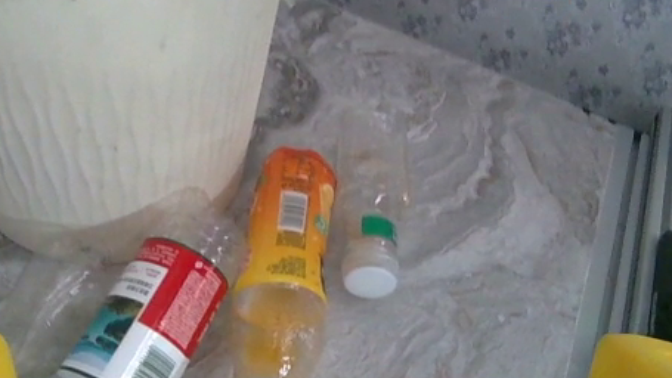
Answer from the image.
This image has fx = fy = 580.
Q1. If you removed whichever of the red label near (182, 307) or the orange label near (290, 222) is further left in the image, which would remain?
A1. The orange label.

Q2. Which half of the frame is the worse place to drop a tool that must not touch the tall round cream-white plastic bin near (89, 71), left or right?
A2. Left.

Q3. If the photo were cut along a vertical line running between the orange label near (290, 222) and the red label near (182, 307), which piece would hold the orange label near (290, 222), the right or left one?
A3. Right.

